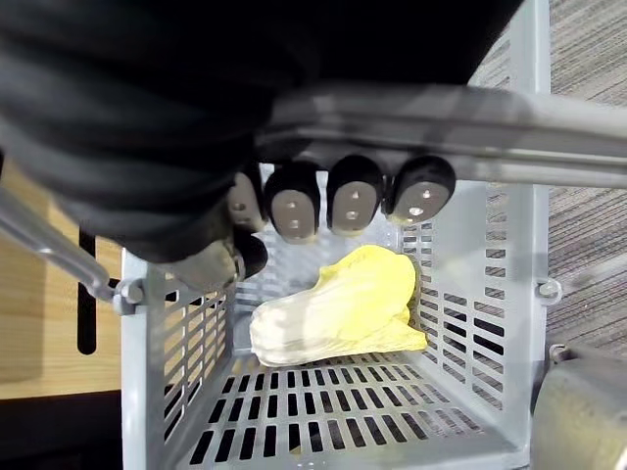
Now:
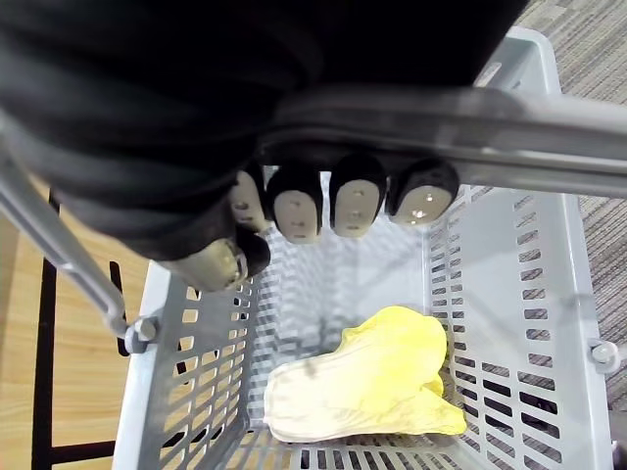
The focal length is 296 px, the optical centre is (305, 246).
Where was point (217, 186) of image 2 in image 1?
on the gripper
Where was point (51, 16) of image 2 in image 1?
on the gripper
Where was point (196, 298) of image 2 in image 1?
hidden
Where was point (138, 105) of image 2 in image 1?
on the gripper
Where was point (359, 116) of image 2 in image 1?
on the gripper
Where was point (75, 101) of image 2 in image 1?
on the gripper
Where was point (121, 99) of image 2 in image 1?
on the gripper
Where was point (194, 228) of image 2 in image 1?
on the gripper
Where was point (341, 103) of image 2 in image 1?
on the gripper
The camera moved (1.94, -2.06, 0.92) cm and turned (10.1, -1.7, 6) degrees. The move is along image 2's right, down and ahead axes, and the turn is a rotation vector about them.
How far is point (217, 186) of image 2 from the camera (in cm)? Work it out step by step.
Same point in image 1: it moves with the camera, so can't triangulate
Depth ≈ 6.2 cm
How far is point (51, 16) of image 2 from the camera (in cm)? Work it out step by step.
Same point in image 1: it moves with the camera, so can't triangulate
Depth ≈ 3.5 cm
